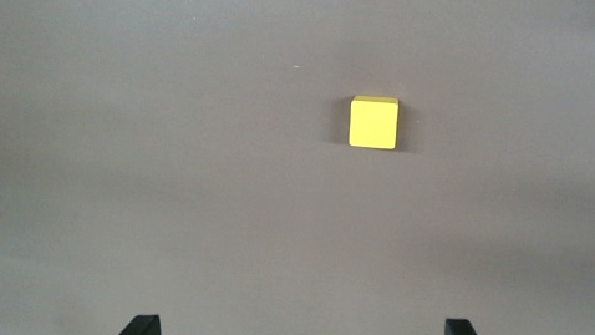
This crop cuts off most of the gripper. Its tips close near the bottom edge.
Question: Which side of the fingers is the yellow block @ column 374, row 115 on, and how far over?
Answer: 5.2 centimeters right.

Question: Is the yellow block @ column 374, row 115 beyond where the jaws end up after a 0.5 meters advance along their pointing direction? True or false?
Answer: False.

